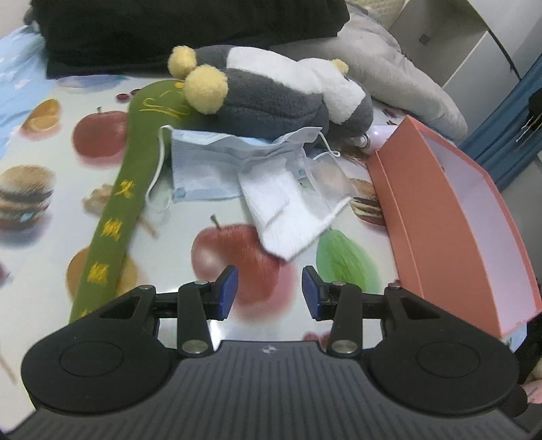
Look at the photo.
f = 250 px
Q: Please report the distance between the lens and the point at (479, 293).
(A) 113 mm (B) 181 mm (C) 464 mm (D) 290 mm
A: (B)
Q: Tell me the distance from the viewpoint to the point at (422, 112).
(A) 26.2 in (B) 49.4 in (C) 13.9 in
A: (A)
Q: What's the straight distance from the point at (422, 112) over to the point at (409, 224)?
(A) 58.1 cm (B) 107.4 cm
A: (A)
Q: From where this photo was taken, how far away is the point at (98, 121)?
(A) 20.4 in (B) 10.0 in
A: (B)
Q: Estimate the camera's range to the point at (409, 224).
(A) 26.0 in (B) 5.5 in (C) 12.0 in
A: (C)
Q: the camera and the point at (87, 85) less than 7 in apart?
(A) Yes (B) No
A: (B)
